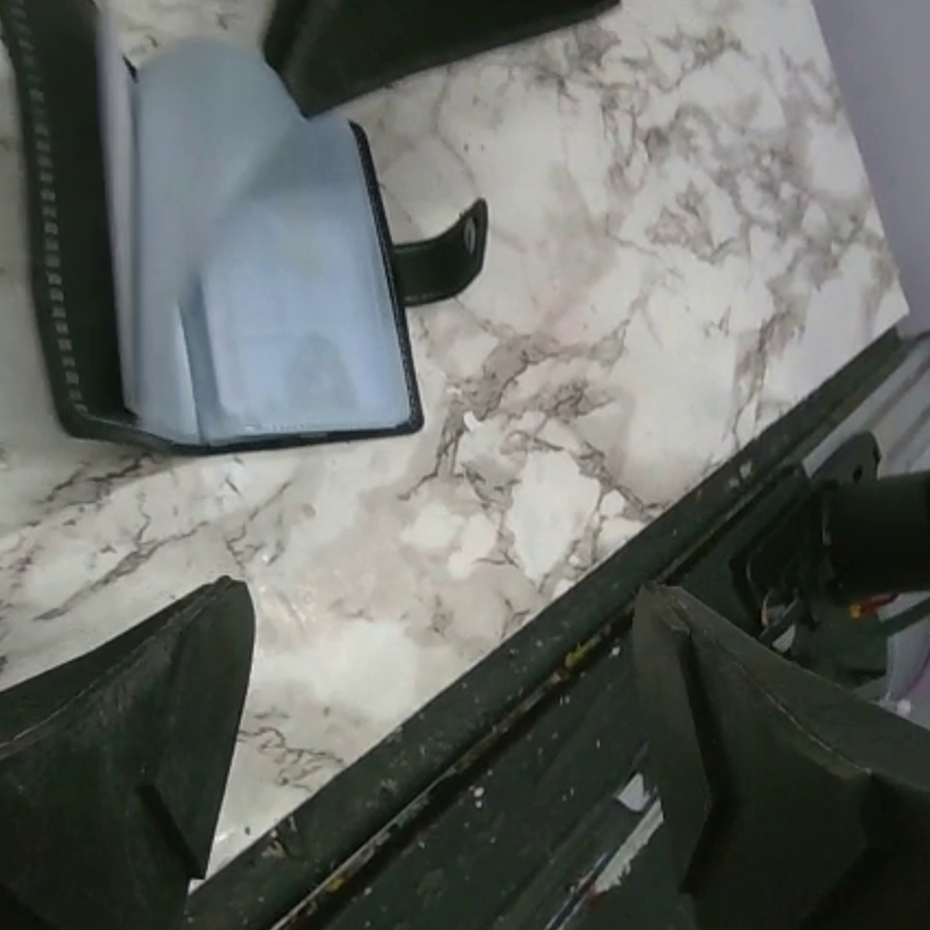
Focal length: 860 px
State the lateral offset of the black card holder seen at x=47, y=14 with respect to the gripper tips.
7 cm left
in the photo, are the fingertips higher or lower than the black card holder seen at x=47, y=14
lower
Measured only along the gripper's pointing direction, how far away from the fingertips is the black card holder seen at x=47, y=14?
roughly 8 cm
